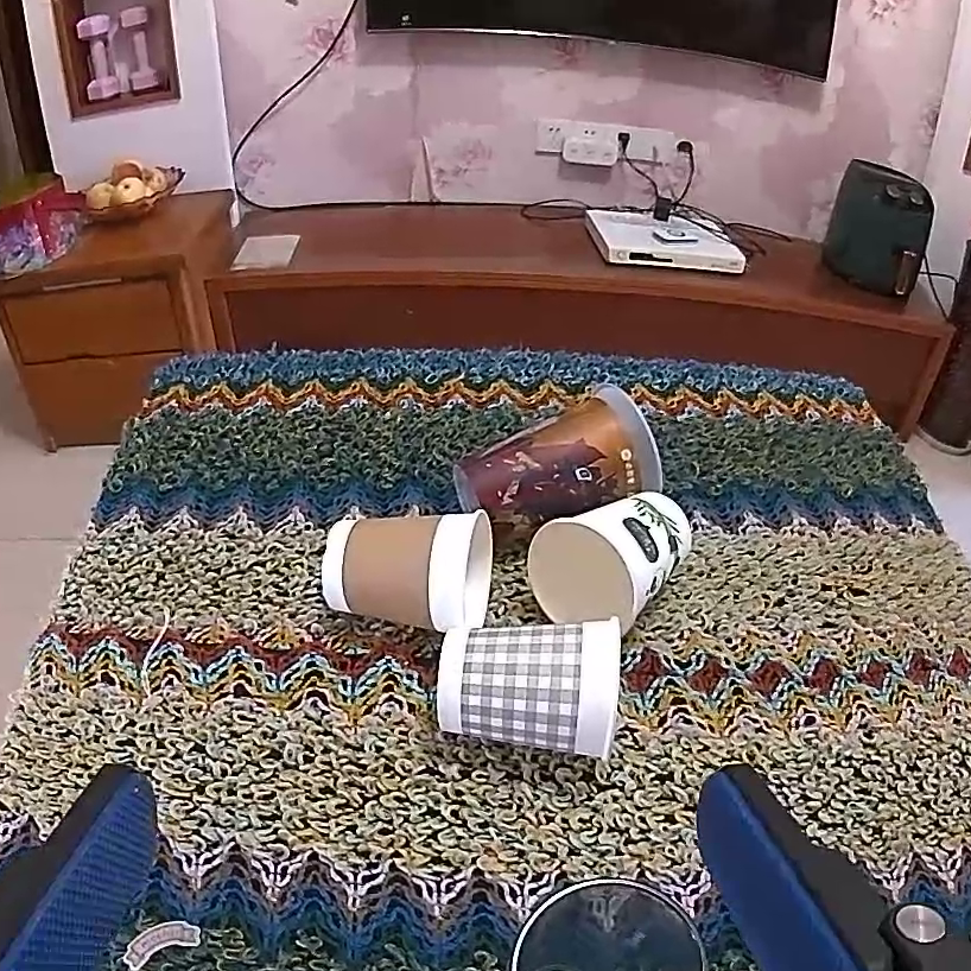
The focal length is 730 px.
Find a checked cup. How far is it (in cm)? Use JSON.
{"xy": [527, 689], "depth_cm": 33.8}
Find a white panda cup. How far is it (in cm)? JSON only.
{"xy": [608, 558], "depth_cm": 37.5}
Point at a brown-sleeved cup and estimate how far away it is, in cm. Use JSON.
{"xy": [406, 570], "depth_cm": 38.7}
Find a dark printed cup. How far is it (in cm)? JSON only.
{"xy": [560, 463], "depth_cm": 43.5}
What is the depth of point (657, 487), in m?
0.443
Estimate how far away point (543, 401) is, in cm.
58.3
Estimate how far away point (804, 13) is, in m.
1.166
